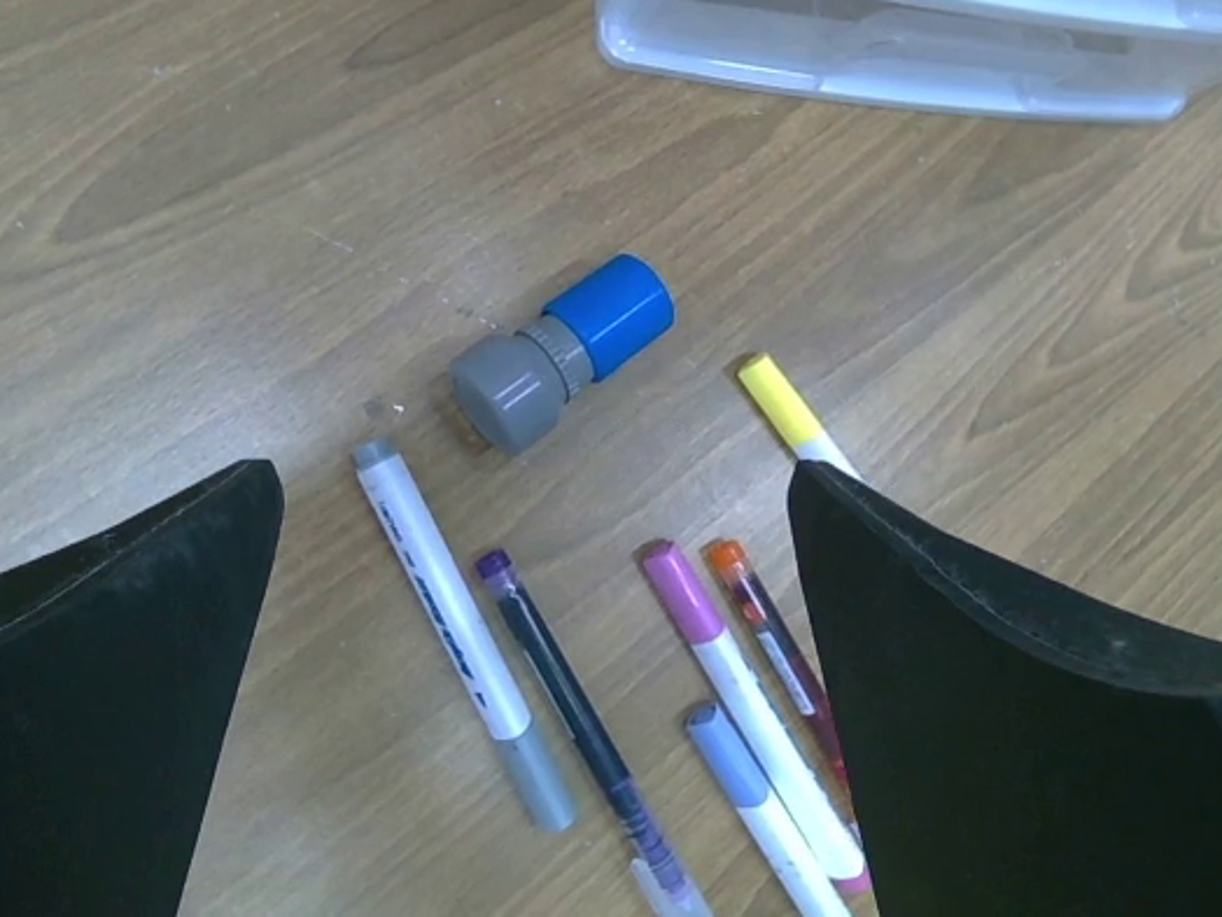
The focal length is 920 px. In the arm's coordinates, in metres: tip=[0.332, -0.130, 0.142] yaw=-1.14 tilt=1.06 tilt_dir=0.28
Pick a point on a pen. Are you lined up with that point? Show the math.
Pen: at (411, 530)
Where the gripper would land if it went straight down: (441, 499)
Offset right in the picture: about -0.010 m
Offset up in the picture: about -0.009 m
Picture right, in the arm's axes = (cos(yaw), sin(yaw)) = (cos(-1.14), sin(-1.14)) = (0.418, -0.909)
Picture up, in the arm's axes = (-sin(yaw), cos(yaw)) = (0.909, 0.418)
Move = offset right * picture right + offset up * picture up = -0.010 * (0.418, -0.909) + (-0.009) * (0.909, 0.418) = (-0.012, 0.005) m
Target = tip + move = (0.332, -0.130) + (-0.012, 0.005) = (0.320, -0.125) m
Distance to move = sqrt((-0.012)^2 + 0.005^2) = 0.013 m
Lined up (within 0.02 m)? 0.013 < 0.02, so yes
